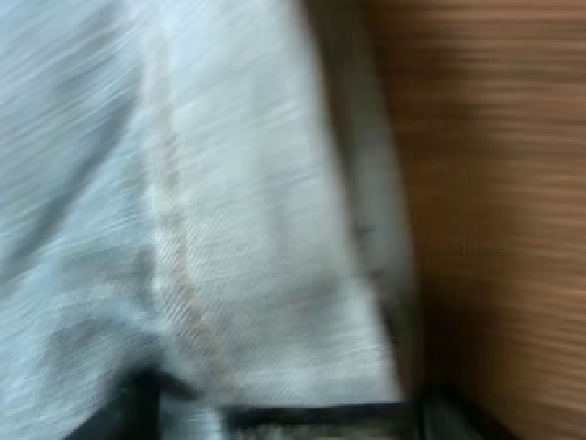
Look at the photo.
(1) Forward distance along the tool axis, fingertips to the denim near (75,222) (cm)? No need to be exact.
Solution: 4
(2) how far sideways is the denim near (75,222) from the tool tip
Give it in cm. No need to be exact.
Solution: left 5
